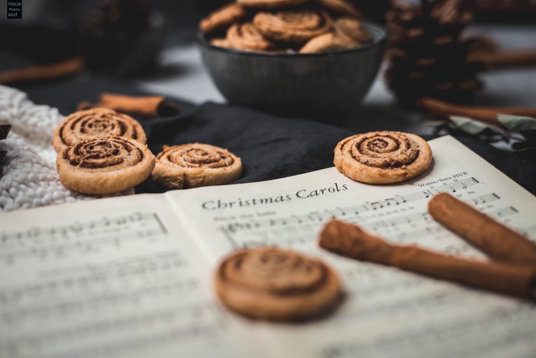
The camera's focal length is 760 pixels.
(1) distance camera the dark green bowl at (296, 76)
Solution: I'd say 0.509 m.
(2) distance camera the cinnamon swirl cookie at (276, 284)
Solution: I'd say 0.335 m.
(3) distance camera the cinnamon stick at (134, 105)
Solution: I'd say 0.520 m.
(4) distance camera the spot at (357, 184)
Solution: I'd say 0.427 m.
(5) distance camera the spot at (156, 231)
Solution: I'd say 0.384 m.
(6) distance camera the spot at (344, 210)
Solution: I'd say 0.404 m.
